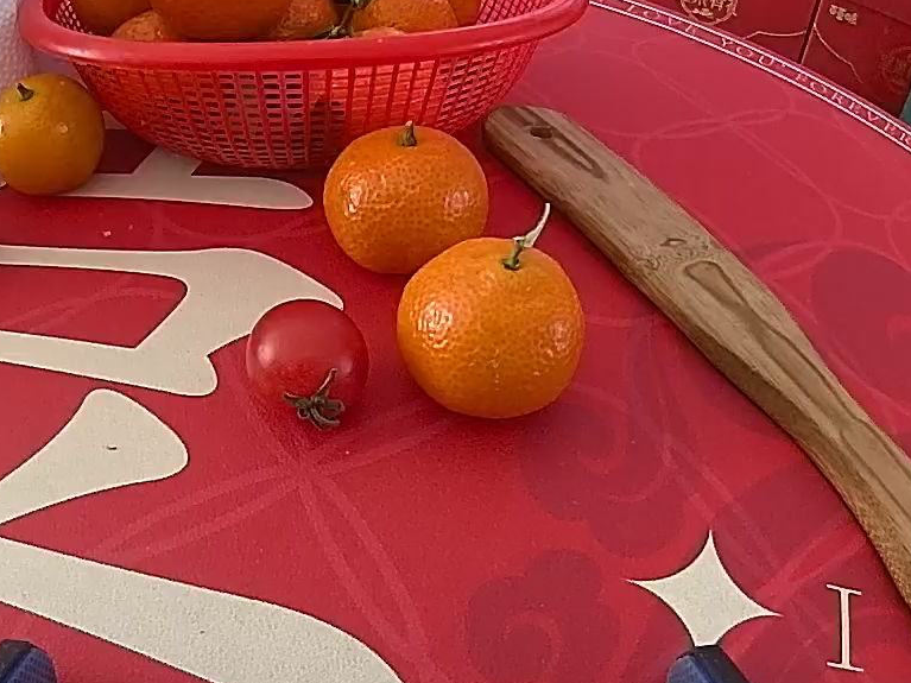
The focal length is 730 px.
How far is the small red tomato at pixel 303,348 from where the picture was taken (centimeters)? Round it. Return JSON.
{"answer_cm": 13}
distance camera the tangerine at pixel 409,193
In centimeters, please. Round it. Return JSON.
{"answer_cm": 15}
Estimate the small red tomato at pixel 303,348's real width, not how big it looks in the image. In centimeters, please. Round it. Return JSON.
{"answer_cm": 2}
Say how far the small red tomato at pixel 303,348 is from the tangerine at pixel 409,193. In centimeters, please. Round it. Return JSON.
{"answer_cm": 4}
